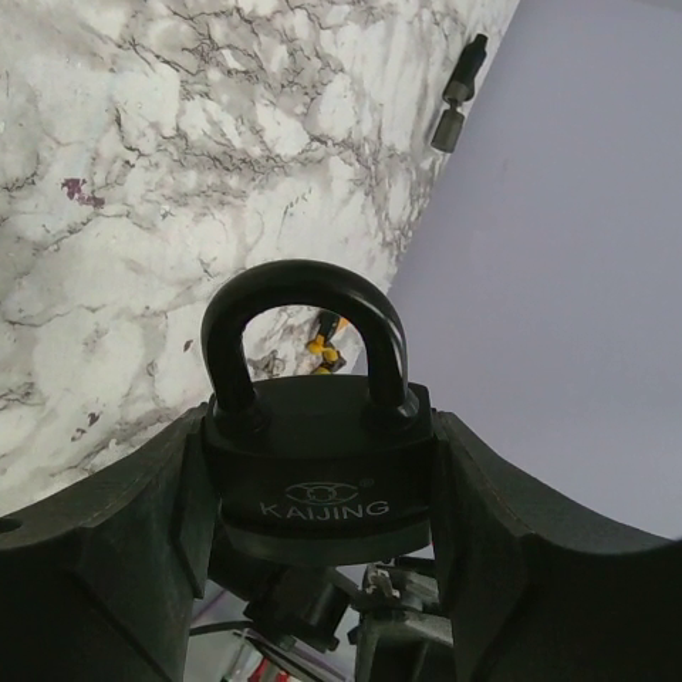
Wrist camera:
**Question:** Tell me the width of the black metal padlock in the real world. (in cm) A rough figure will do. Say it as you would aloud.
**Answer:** five centimetres

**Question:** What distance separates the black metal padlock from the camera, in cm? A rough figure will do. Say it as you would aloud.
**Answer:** twelve centimetres

